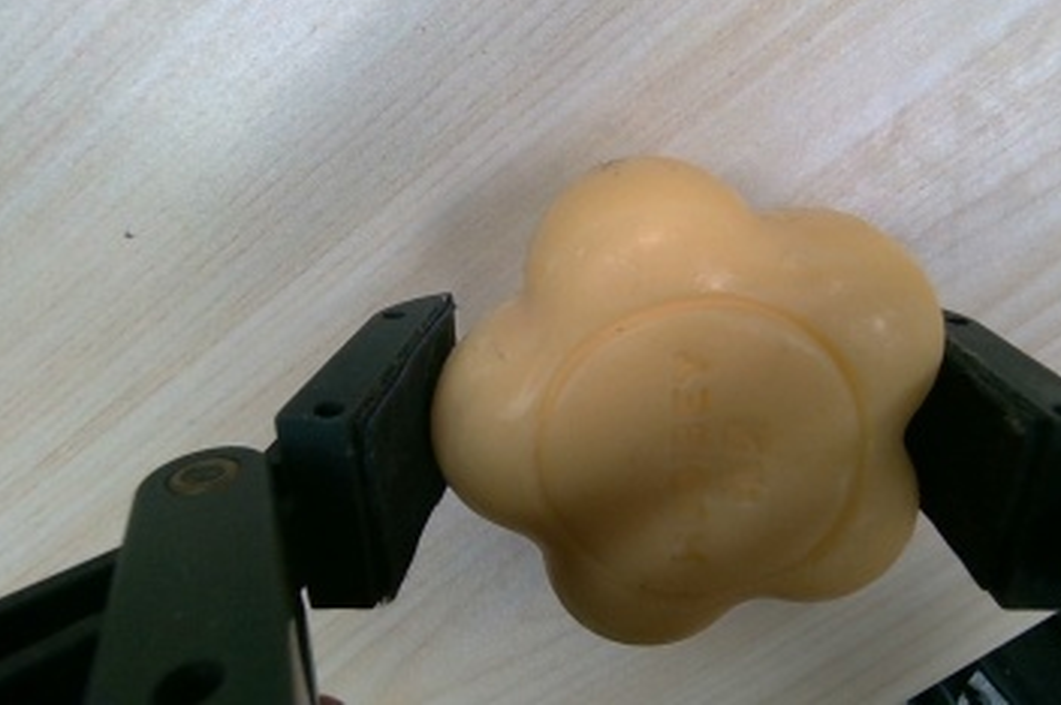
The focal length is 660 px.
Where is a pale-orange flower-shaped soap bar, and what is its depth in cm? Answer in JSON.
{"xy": [676, 399], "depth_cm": 7.3}
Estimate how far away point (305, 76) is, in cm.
10.5
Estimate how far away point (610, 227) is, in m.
0.07
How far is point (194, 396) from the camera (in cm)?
11.9
